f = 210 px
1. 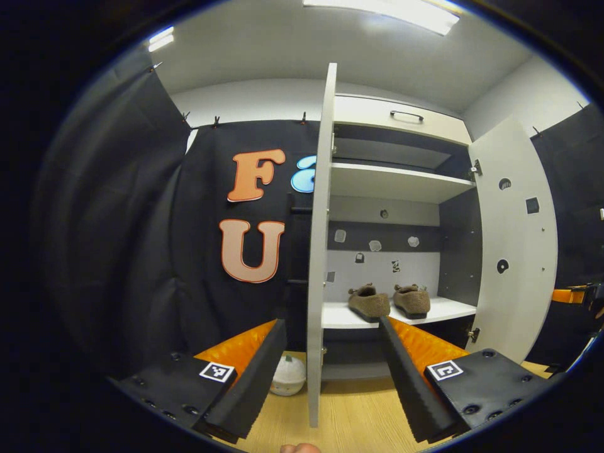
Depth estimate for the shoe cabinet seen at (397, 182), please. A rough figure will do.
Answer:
roughly 22 inches
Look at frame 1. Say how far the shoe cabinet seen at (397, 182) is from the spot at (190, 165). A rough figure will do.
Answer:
roughly 39 inches
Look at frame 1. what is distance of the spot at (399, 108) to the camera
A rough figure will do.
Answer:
roughly 20 inches
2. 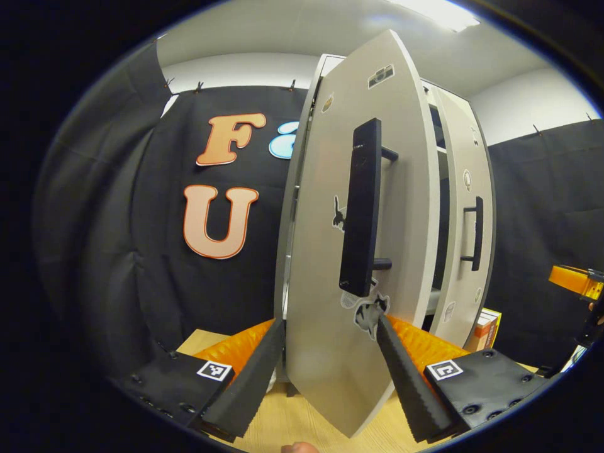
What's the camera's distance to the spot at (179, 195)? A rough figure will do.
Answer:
roughly 28 inches
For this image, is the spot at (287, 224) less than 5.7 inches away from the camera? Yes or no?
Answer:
no
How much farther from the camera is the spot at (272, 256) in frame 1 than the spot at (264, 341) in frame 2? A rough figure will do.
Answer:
30 inches
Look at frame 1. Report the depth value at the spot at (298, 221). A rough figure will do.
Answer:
roughly 35 inches
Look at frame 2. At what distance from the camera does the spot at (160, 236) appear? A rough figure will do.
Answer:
roughly 27 inches
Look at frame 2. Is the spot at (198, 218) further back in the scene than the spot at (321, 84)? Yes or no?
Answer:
yes
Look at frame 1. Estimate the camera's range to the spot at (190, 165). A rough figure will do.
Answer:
roughly 36 inches
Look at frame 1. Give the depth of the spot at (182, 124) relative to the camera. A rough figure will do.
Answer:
roughly 33 inches
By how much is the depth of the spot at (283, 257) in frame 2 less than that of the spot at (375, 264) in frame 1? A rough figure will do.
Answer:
14 inches
